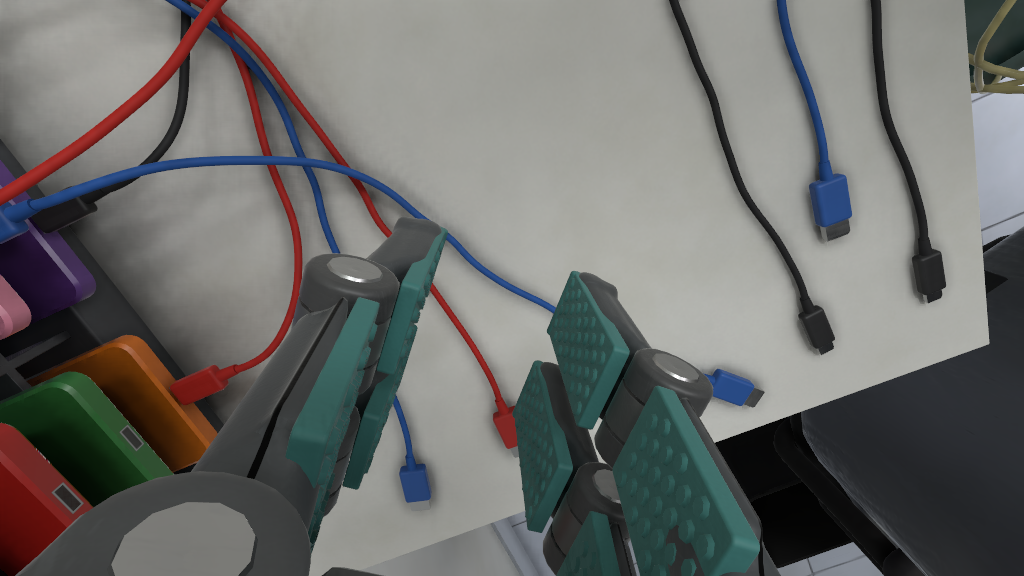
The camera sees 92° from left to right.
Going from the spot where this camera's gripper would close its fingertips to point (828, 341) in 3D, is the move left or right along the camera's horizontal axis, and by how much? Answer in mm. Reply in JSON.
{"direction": "right", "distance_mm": 186}

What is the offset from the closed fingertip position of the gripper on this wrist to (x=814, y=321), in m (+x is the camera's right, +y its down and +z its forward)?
(0.176, 0.001, 0.147)

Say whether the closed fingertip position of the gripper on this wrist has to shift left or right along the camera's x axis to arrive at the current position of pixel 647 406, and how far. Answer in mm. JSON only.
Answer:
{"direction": "right", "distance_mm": 32}

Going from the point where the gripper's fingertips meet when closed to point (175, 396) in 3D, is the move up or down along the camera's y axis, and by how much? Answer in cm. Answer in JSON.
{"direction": "down", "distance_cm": 3.5}

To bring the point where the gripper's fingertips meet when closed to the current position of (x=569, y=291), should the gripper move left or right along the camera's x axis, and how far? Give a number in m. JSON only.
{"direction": "right", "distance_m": 0.024}

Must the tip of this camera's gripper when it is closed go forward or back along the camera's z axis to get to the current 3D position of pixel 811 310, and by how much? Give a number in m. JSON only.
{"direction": "forward", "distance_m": 0.145}

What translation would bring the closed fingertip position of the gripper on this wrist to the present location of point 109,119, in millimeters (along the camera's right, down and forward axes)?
(-119, -71, 28)

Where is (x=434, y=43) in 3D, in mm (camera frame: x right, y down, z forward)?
(-35, -111, 224)

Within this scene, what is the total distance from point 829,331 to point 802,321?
0.054ft

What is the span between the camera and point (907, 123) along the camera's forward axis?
24.5 cm

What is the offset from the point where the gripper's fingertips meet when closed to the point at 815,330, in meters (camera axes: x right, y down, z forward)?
(0.177, 0.006, 0.149)

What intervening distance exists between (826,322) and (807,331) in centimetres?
1.1

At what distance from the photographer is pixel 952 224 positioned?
265 millimetres

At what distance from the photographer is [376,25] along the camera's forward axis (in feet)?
0.723

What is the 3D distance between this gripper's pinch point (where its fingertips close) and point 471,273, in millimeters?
139

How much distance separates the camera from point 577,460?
0.374 ft

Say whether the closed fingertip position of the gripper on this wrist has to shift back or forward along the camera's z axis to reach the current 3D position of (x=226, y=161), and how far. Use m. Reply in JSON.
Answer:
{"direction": "forward", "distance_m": 0.069}

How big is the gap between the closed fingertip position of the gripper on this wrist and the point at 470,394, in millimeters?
169

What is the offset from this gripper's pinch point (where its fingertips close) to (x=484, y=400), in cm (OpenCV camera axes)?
(-0.8, 4.8, 16.4)

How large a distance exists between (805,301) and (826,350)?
3.7 cm
